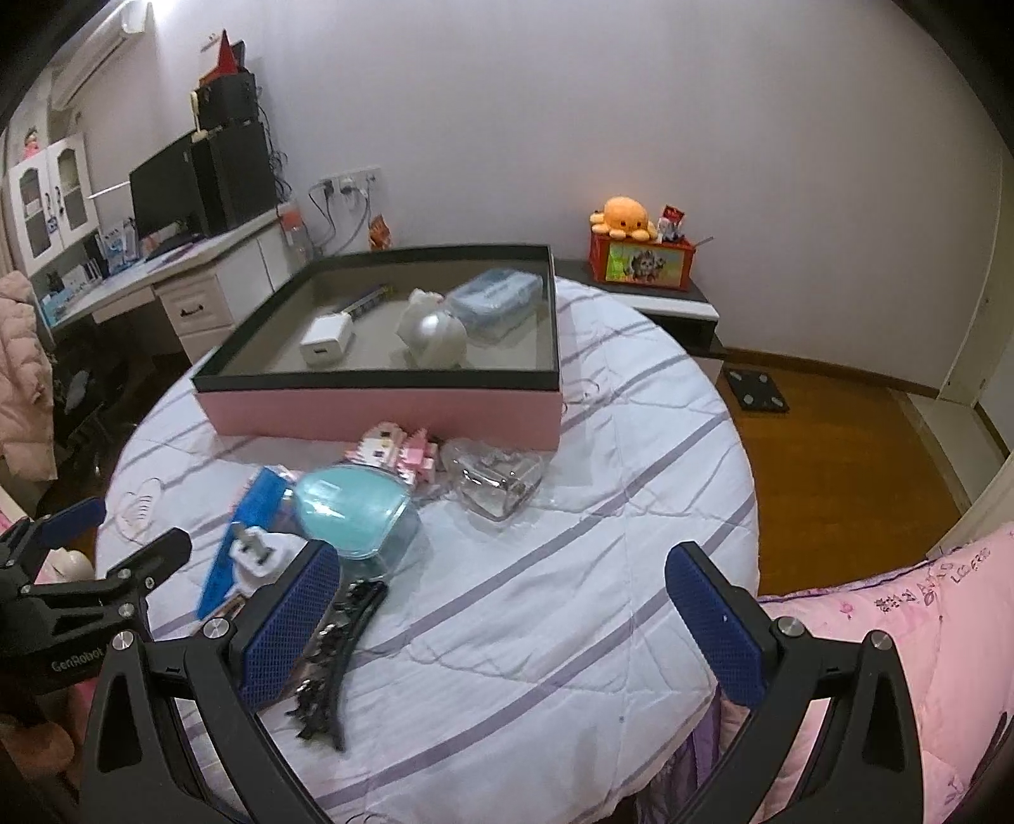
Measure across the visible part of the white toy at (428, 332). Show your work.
Physical size ≈ 4.1 cm
Endpoints: (407, 347), (452, 316)
Size in the image = √((452 - 407)² + (347 - 316)²) = 55 px
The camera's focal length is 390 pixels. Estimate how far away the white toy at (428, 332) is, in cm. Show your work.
Depth = focal length × physical size / size in the image = 390 × 4.1 / 55 = 29.1 cm
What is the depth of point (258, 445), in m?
0.259
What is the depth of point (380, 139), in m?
1.016
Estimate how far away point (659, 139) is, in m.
0.959
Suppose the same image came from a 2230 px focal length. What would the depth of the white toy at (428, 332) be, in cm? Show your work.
Depth = focal length × physical size / size in the image = 2230 × 4.1 / 55 = 166.2 cm
